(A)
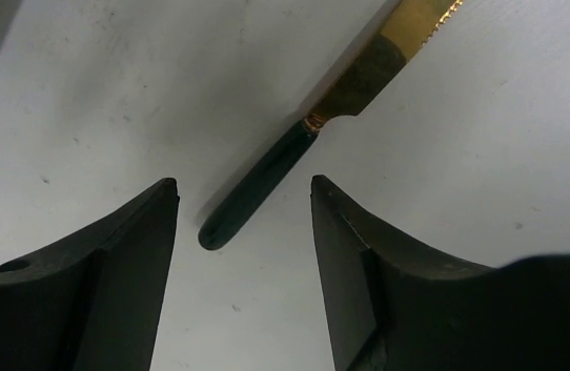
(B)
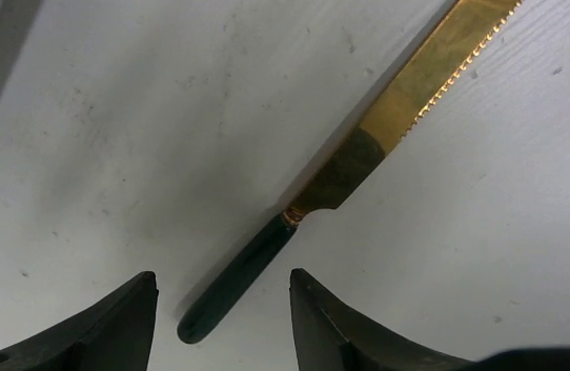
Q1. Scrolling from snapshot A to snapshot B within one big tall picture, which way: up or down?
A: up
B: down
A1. A: up

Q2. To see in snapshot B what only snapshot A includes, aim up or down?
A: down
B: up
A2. A: down

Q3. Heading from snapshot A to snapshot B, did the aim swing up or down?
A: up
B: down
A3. A: up

